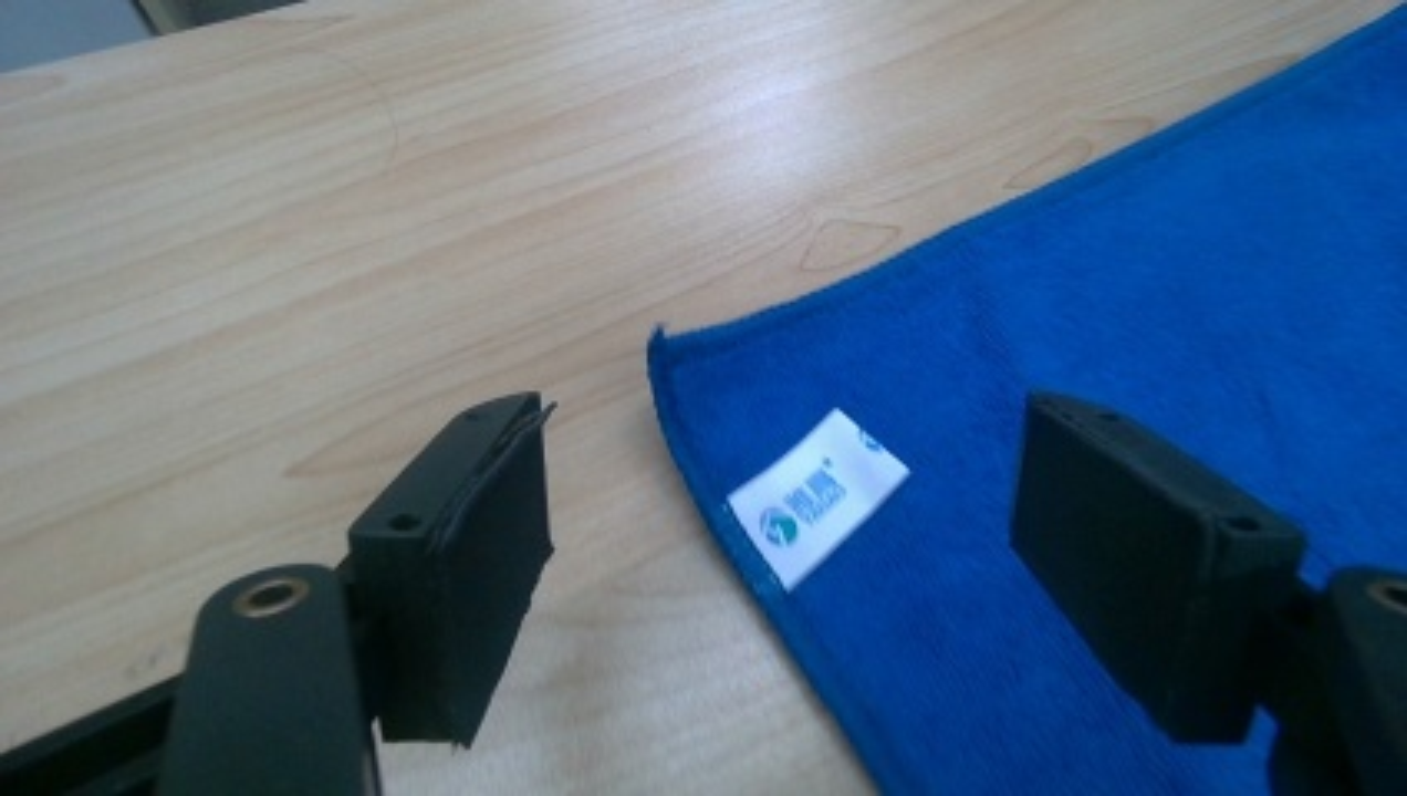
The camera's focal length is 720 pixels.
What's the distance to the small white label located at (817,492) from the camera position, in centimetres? 14.9 centimetres
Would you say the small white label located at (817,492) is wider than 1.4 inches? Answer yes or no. no
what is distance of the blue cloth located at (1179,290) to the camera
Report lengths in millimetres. 180 millimetres
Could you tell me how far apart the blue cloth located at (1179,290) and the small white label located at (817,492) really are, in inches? 4.4 inches
